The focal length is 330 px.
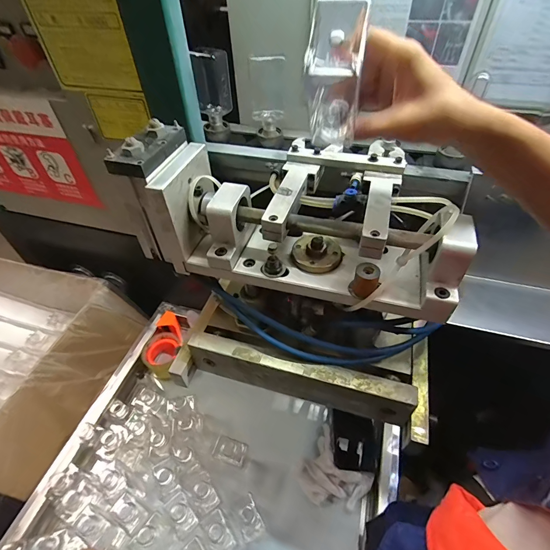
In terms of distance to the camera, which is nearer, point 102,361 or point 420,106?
point 420,106

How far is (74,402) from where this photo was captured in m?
0.641

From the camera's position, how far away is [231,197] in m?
0.366

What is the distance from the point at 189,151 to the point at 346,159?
0.200m

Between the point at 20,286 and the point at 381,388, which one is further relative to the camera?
the point at 20,286

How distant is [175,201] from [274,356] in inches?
8.70

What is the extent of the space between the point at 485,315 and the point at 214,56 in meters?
0.586

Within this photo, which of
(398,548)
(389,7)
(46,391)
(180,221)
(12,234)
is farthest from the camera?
(12,234)

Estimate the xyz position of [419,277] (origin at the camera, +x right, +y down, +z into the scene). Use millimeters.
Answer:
(162, 3, 364)

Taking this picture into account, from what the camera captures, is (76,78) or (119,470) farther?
(119,470)

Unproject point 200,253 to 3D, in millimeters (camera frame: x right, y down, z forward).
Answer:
(-94, -27, 410)

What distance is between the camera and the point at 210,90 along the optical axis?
54.4 cm

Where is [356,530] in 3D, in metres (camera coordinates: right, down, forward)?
(0.138, 0.435, 0.555)

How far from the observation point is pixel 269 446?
2.150 ft

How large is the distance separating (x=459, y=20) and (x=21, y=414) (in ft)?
3.024

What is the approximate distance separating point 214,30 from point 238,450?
0.917 metres

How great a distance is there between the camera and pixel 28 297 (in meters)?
0.935

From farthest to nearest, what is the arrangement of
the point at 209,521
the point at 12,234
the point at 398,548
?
the point at 12,234, the point at 209,521, the point at 398,548

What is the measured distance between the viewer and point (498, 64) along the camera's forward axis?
44.6cm

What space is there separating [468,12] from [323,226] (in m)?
0.353

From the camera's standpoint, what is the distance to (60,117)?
1.705 ft

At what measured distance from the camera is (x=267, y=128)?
55.6 centimetres

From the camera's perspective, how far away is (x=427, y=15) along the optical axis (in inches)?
16.73
